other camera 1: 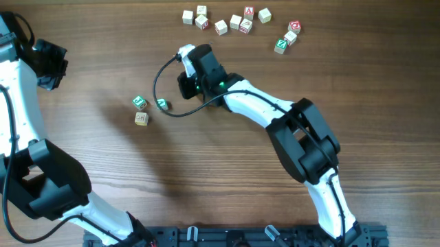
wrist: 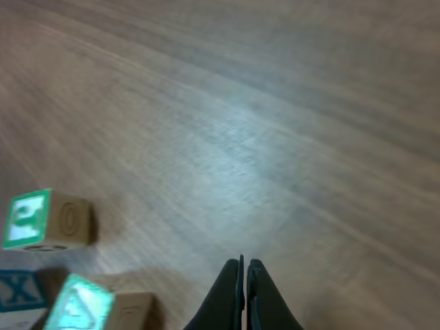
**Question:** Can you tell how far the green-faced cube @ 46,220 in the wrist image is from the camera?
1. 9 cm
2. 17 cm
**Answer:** 2. 17 cm

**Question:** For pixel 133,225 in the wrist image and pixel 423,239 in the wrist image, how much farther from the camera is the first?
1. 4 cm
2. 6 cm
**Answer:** 2. 6 cm

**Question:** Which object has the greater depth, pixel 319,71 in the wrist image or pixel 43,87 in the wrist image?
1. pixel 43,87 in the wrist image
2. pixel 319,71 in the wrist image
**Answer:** 1. pixel 43,87 in the wrist image

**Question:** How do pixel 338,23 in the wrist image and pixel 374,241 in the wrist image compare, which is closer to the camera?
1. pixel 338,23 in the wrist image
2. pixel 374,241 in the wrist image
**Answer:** 2. pixel 374,241 in the wrist image

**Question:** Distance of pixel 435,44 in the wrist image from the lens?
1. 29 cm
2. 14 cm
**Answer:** 2. 14 cm

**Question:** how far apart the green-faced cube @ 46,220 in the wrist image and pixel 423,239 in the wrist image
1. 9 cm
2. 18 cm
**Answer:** 2. 18 cm

